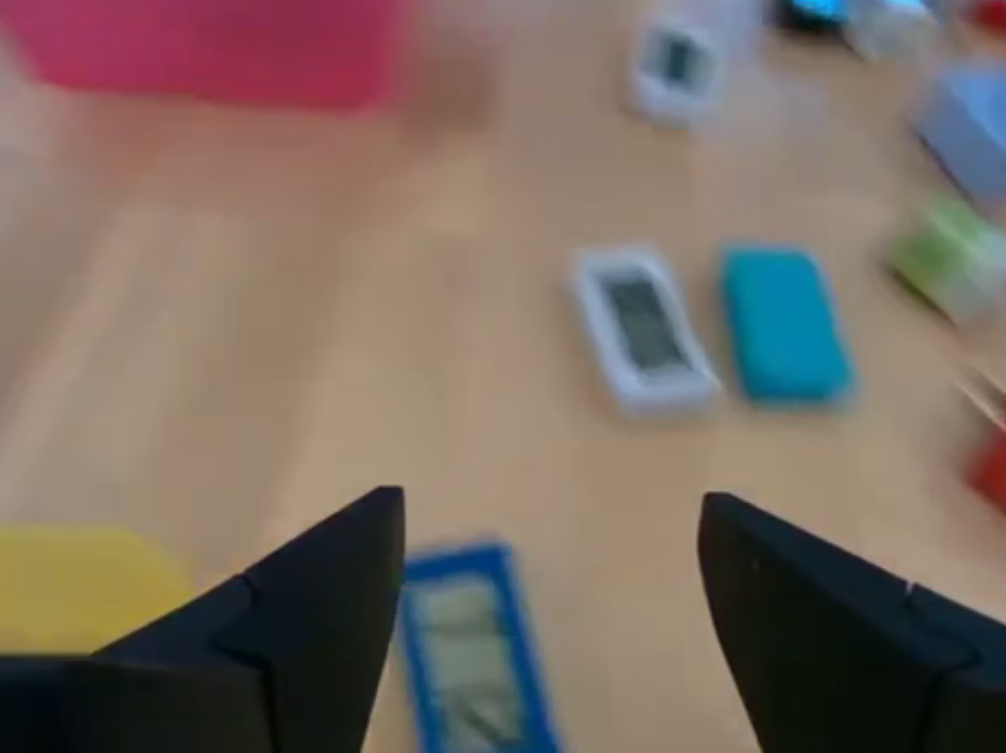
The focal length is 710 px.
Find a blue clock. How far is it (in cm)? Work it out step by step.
Location: (473, 672)
Endpoints: (409, 679), (534, 654)
Apparent size = √((534 - 409)² + (679 - 654)²) = 127 px
Actual size ≈ 3.4 cm
Depth = focal length × actual size / apparent size = 710 × 3.4 / 127 = 19.0 cm
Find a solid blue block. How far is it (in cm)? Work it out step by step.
Location: (791, 354)
Endpoints: (732, 337), (833, 313)
Apparent size = √((833 - 732)² + (337 - 313)²) = 104 px
Actual size ≈ 3.8 cm
Depth = focal length × actual size / apparent size = 710 × 3.8 / 104 = 25.9 cm
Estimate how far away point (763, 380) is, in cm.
24.6
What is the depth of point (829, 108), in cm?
35.0
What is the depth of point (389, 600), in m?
0.096
